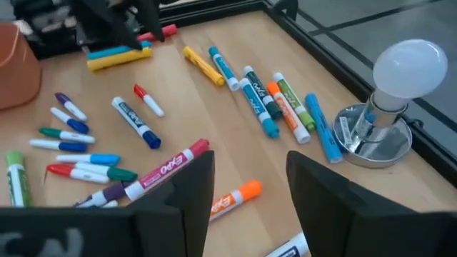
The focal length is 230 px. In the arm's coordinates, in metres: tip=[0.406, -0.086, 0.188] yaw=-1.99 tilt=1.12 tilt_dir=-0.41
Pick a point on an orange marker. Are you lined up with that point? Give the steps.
Orange marker: at (232, 200)
Going straight down, the gripper lands: below the picture
Error right in the picture ≈ -0.008 m
Error up in the picture ≈ 0.064 m
Picture right, in the arm's axes = (cos(yaw), sin(yaw)) = (cos(-1.99), sin(-1.99)) = (-0.407, -0.913)
Picture up, in the arm's axes = (-sin(yaw), cos(yaw)) = (0.913, -0.407)
Move = error right × picture right + error up × picture up = -0.008 × (-0.407, -0.913) + 0.064 × (0.913, -0.407) = (0.062, -0.019) m
New position = tip + move = (0.406, -0.086) + (0.062, -0.019) = (0.468, -0.105) m
Distance to move = √(0.062² + (-0.019)²) = 0.065 m
Lined up (within 0.02 m)? 0.065 ≥ 0.02, so no
